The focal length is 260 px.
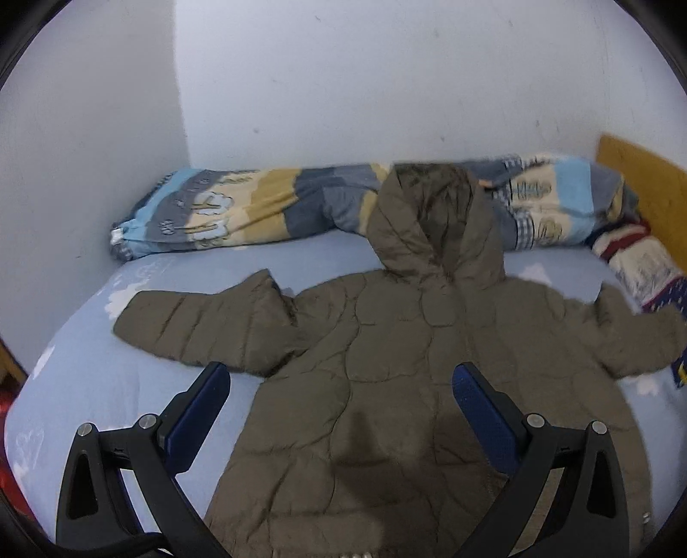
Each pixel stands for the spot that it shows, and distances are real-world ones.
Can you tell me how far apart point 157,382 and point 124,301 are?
0.32 metres

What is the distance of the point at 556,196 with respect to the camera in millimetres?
497

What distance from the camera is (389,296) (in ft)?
1.29

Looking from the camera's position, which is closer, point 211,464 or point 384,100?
point 211,464

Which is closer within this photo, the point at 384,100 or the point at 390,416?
the point at 390,416

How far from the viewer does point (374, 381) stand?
27.4 cm

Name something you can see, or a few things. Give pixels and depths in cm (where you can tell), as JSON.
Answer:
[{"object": "light blue bed", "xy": [107, 386]}, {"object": "rolled patchwork quilt", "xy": [258, 206], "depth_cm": 58.6}, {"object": "large olive-brown hooded puffer coat", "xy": [387, 365], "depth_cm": 29.2}]

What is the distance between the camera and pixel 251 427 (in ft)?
0.77

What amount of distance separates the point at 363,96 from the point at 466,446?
1020mm

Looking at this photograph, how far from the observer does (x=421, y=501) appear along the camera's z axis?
16.3 cm

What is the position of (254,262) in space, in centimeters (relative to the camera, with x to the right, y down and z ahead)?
(-19.3, -5.5, 56.2)

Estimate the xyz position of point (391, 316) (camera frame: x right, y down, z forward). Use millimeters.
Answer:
(67, 40, 358)

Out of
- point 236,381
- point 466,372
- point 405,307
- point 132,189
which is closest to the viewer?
point 466,372

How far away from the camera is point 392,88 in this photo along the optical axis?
29.16 inches

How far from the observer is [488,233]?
418 millimetres

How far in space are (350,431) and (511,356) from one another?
8.80 inches

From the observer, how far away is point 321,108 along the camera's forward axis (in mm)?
817

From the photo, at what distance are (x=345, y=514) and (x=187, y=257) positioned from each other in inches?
26.32
